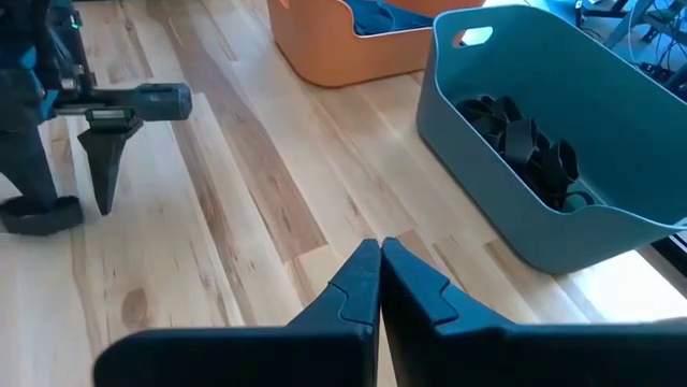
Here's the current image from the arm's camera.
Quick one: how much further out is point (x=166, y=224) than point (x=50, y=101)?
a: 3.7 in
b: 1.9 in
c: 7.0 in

a

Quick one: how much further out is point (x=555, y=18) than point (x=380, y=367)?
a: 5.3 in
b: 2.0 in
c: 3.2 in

a

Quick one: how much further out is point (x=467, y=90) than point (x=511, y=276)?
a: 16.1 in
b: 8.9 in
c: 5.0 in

c

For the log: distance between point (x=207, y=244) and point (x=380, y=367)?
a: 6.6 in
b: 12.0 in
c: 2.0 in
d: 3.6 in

a

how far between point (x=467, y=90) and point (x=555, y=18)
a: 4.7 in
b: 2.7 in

a

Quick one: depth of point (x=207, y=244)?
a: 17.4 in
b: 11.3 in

b

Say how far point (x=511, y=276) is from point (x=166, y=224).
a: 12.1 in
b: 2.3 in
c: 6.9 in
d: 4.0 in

a

